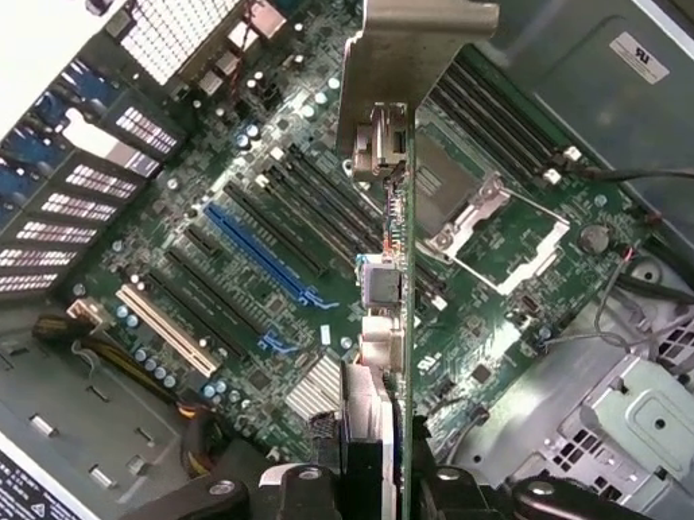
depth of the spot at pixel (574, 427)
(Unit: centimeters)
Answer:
38.9cm
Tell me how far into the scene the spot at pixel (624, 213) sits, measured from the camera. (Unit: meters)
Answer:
0.382m
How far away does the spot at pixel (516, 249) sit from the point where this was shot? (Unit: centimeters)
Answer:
37.9cm
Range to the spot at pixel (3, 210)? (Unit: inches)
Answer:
10.3in
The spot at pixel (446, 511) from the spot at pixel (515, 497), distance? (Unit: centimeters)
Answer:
1.9cm
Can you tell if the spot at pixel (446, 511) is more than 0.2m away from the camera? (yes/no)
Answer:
no
